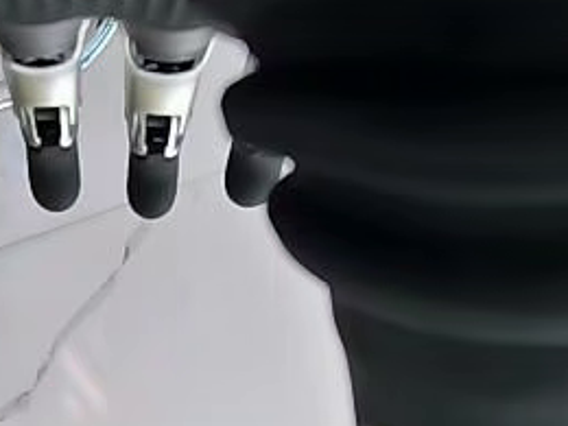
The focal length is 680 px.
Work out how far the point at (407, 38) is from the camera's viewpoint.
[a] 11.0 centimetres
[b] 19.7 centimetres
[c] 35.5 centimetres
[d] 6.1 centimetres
[d]
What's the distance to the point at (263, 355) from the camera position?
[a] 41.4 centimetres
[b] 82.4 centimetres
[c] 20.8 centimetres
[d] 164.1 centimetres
[b]
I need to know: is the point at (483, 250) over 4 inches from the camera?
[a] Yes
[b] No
[b]
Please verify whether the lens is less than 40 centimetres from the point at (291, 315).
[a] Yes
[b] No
[b]
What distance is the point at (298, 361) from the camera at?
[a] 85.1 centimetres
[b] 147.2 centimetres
[a]
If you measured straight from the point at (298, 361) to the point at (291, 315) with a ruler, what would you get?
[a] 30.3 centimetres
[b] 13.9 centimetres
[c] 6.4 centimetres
[c]
